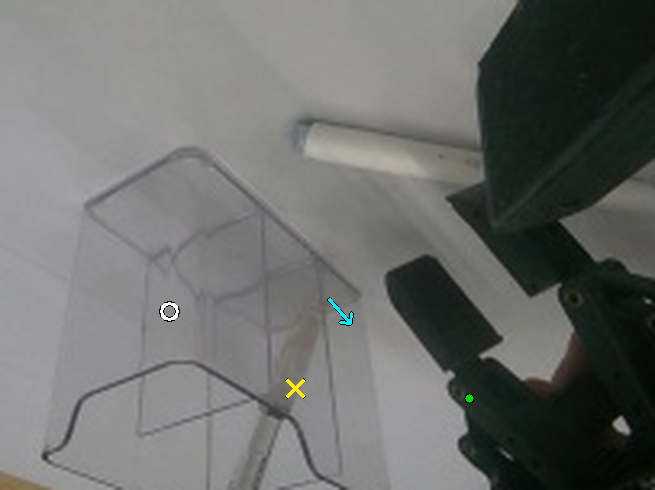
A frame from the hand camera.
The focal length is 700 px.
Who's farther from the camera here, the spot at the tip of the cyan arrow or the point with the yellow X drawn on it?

My answer is the spot at the tip of the cyan arrow.

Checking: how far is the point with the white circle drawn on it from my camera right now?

The point with the white circle drawn on it sits about 0.208 m away.

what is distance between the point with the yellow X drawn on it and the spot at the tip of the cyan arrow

Approximately 0.069 m.

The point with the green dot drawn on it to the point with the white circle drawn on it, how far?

0.107 m or so.

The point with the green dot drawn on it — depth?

Roughly 0.244 m.

